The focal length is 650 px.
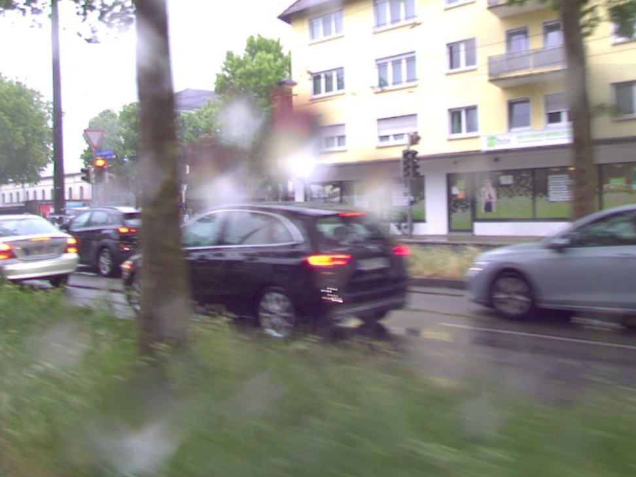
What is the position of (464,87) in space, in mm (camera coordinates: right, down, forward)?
(6232, -6191, 27158)

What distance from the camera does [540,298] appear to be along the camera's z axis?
25.8 feet

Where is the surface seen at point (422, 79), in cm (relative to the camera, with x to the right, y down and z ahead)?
(464, -685, 2855)

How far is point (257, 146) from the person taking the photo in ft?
141

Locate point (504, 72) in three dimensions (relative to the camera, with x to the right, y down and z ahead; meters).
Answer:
(7.12, -6.14, 24.46)

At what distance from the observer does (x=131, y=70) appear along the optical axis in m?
4.82

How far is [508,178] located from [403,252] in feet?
84.7

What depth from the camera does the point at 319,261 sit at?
269 inches

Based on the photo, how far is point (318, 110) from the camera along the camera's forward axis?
107 ft

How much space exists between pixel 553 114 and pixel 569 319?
18.7 meters

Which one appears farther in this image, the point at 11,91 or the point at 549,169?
the point at 11,91

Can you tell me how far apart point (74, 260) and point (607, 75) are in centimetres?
1958

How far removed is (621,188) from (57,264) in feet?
63.5

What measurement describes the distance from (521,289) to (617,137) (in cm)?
1754

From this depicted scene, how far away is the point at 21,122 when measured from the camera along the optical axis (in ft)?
247

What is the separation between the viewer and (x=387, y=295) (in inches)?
284

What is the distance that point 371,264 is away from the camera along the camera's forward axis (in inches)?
281

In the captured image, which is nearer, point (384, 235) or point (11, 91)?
point (384, 235)

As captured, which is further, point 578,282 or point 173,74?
point 578,282

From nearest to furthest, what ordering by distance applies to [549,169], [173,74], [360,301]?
1. [173,74]
2. [360,301]
3. [549,169]

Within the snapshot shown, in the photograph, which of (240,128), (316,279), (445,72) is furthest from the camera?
(240,128)

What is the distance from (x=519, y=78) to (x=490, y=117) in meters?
1.89

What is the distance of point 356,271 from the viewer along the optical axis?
7213mm
